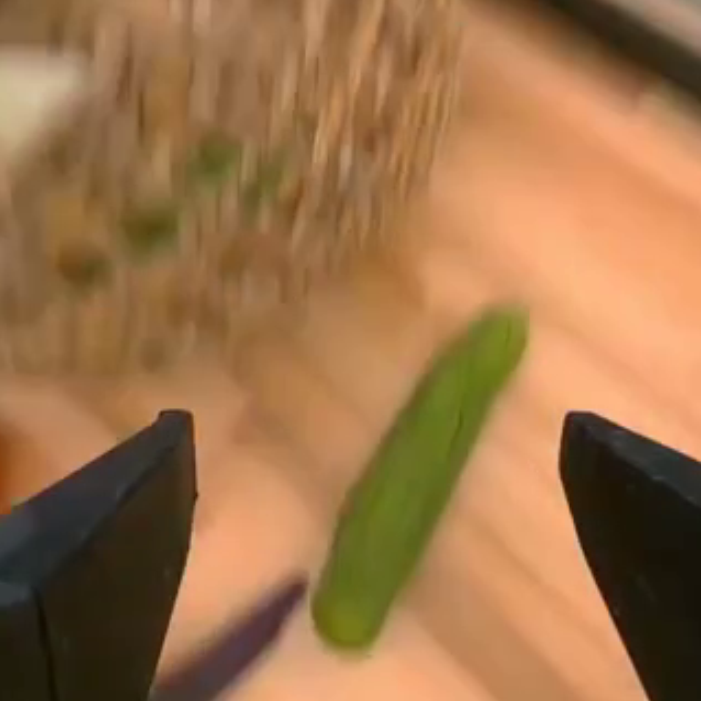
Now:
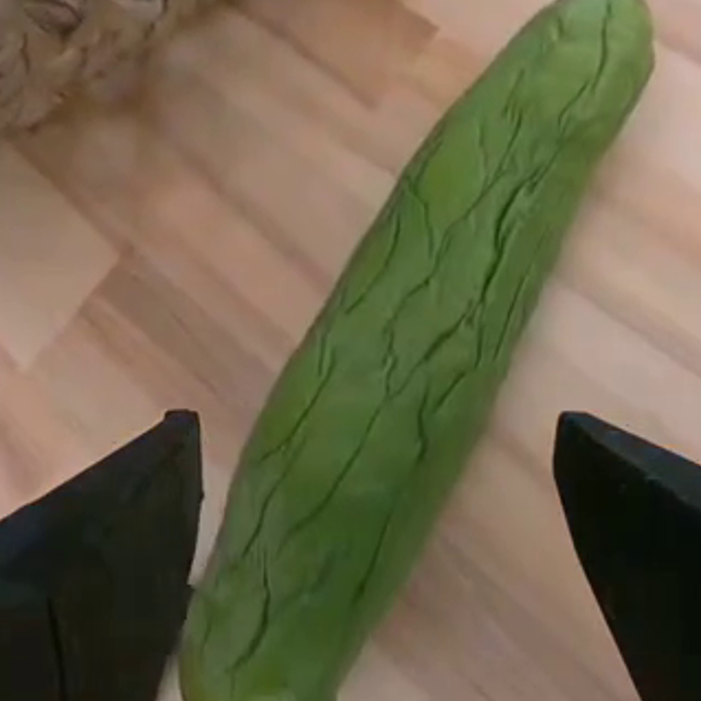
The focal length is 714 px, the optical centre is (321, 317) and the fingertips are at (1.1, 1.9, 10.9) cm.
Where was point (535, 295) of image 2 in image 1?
[470, 446]
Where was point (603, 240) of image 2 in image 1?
[503, 419]
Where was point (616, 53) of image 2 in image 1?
[513, 334]
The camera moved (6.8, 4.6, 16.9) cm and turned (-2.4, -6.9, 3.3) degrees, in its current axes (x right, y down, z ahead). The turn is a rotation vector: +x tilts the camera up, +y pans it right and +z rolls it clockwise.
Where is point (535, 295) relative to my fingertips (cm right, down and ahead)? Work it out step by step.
In image 1: (470, 446)
Lens distortion: small
Corrected for the turn = (470, 446) rotated by (2.4, 6.9, -3.3) degrees = (568, 408)
Parallax in y = 408 − 295 = 113 px
Pixels from centre = 408 − 317 = 91 px
Depth = (focal length × move down − pixels from centre × move ahead) ÷ parallax = (714 × 4.6 − 91 × 16.9) ÷ 113 = (3284.4 − 1537.9) ÷ 113 = 1746.5 ÷ 113 = 15.5 cm
Right of the camera = (x − centre x) × depth ÷ focal length = (535 − 321) × 15.5 ÷ 714 = 4.6 cm
Down from the camera = (y − centre y) × depth ÷ focal length = (295 − 317) × 15.5 ÷ 714 = -0.5 cm
Offset = (right, down, depth) − fingertips = (4.6, -0.5, 15.5) − (1.1, 1.9, 10.9) = (3.5, -2.4, 4.6) cm
Between the fingers? no
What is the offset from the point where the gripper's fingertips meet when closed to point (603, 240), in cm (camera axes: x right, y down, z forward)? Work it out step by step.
In image 1: (503, 419)
Lens distortion: small
Corrected for the turn = (503, 419) rotated by (2.4, 6.9, -3.3) degrees = (602, 379)
Parallax in y = 379 − 240 = 139 px
Pixels from centre = 379 − 317 = 62 px
Depth = (focal length × move down − pixels from centre × move ahead) ÷ parallax = (714 × 4.6 − 62 × 16.9) ÷ 139 = (3284.4 − 1047.8) ÷ 139 = 2236.6 ÷ 139 = 16.1 cm
Right of the camera = (x − centre x) × depth ÷ focal length = (603 − 321) × 16.1 ÷ 714 = 6.4 cm
Down from the camera = (y − centre y) × depth ÷ focal length = (240 − 317) × 16.1 ÷ 714 = -1.7 cm
Offset = (right, down, depth) − fingertips = (6.4, -1.7, 16.1) − (1.1, 1.9, 10.9) = (5.3, -3.6, 5.2) cm
Between the fingers? no
